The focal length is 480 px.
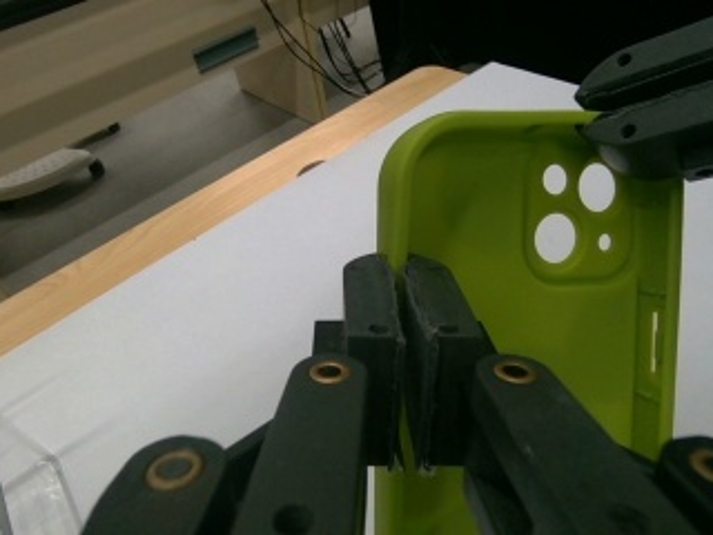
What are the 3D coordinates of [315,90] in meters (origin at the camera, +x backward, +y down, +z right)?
(-1.648, -0.609, -0.143)

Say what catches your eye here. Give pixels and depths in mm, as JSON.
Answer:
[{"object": "case", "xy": [502, 268], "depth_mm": 106}]

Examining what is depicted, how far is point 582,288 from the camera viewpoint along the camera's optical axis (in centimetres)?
11.4

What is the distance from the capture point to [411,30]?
1404 millimetres

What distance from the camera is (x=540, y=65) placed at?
1.27 metres

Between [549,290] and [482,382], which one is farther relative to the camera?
[549,290]

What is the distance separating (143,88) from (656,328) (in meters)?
1.47

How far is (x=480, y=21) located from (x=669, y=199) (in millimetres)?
1433

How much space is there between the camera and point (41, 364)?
13.31 inches

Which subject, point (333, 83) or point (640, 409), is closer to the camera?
point (640, 409)

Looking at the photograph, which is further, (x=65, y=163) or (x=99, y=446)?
(x=65, y=163)

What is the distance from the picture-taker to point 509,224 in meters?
0.10

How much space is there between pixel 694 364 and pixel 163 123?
204.1 centimetres

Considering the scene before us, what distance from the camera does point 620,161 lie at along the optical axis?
0.11 meters

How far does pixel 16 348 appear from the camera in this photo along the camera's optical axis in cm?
35.2

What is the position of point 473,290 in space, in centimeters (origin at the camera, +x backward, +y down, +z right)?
(-10.6, 0.5, 2.5)

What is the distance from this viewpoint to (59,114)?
1.21 metres

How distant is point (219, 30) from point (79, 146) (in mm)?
926
